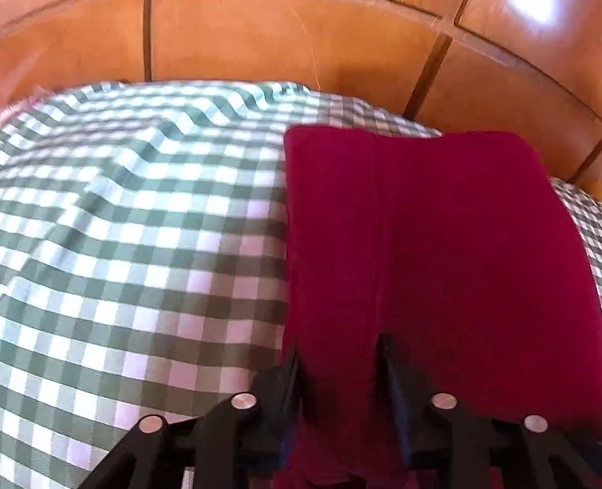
Query: Estimate how far from the lens pixel (x=95, y=270) is. (Unit: mm) No need to be exact.
Result: It's 174 mm away.
Query: How far does the dark red garment seen at (x=439, y=258) lie from the point of view of this shot in mm? No need to be exact.
Result: It's roughly 127 mm from the lens.
Query: camera to pixel (x=314, y=472) distance pls
(Unit: mm) No need to be exact.
Result: Looks like 88 mm.
Query: Give a pixel on a green checked bedspread, and its distance along the optical axis in mm.
Result: (x=112, y=243), 188 mm
